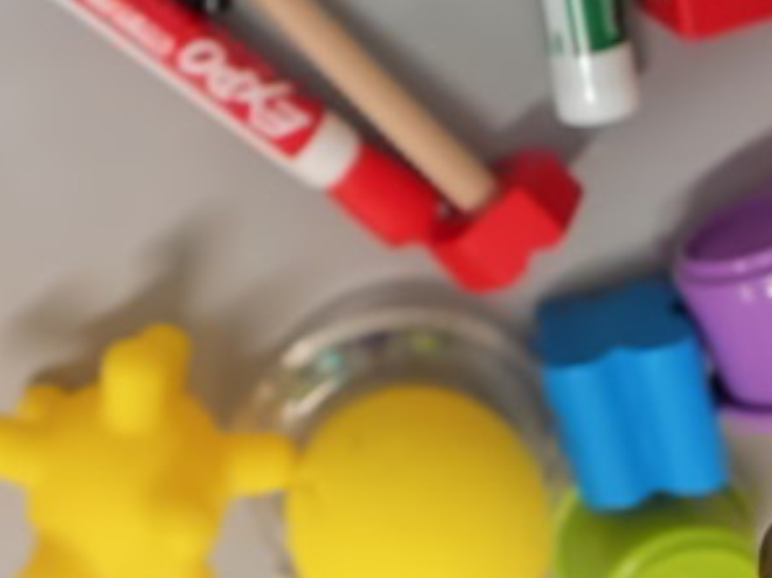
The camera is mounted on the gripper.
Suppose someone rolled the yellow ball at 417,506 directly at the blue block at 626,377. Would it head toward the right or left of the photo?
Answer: Right
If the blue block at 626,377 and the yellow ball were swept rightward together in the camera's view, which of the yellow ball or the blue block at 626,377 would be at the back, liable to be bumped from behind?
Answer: The yellow ball
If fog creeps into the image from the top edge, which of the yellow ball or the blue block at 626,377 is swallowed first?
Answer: The blue block
